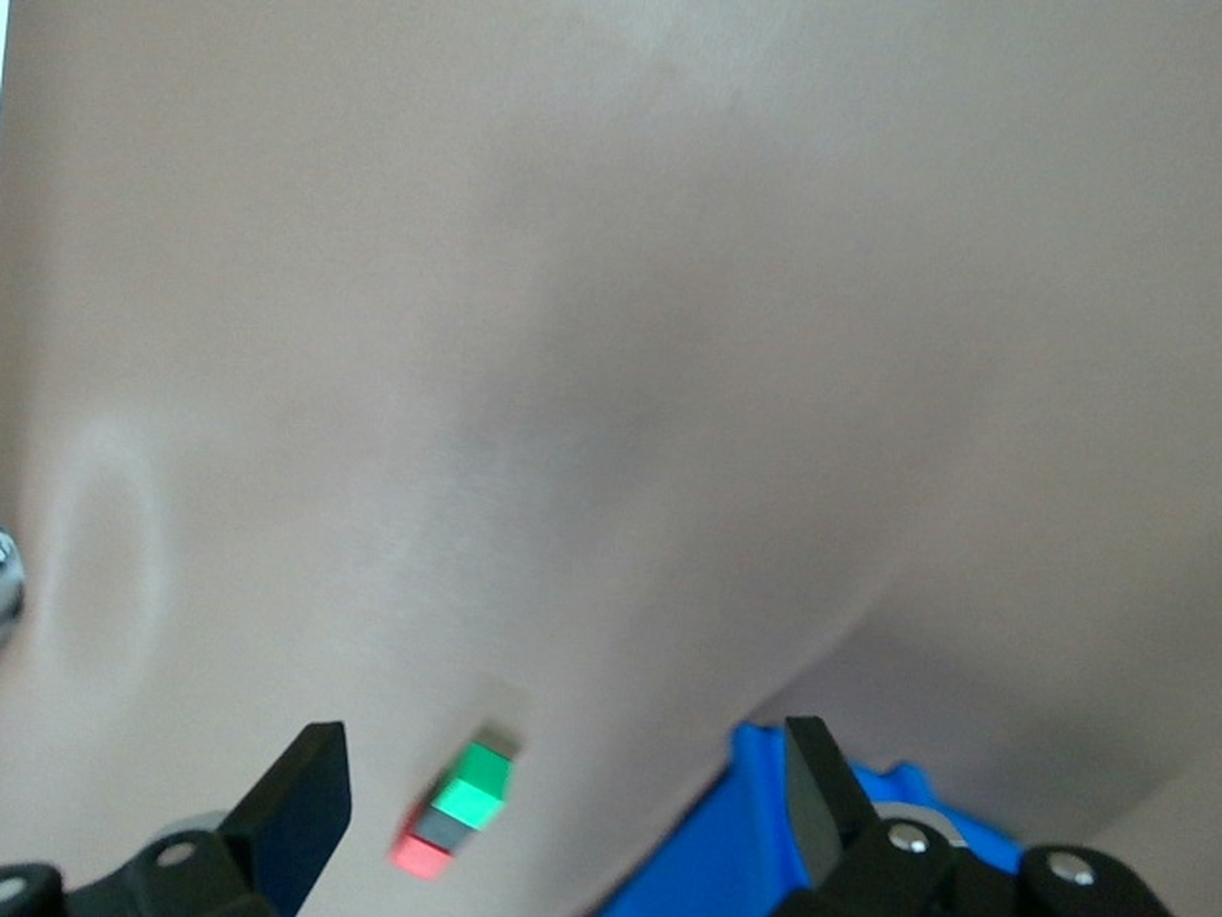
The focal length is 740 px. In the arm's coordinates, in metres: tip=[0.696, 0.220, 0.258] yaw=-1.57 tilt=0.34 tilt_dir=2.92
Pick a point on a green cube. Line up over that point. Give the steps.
Green cube: pixel (472, 793)
Where the gripper would land: (627, 359)
Offset right in the picture ≈ -0.106 m
Offset up in the picture ≈ -0.299 m
Picture right, in the arm's axes = (cos(yaw), sin(yaw)) = (cos(-1.57), sin(-1.57)) = (0.001, -1.000)
Picture up, in the arm's axes = (-sin(yaw), cos(yaw)) = (1.000, 0.001)
Move = offset right × picture right + offset up × picture up = -0.106 × (0.001, -1.000) + (-0.299) × (1.000, 0.001) = (-0.299, 0.106) m
Goal = tip + move = (0.696, 0.220) + (-0.299, 0.106) = (0.397, 0.326) m
Length of the move = √((-0.299)² + 0.106²) = 0.317 m
Lined up before moving (within 0.02 m)? 0.317 ≥ 0.02, so no
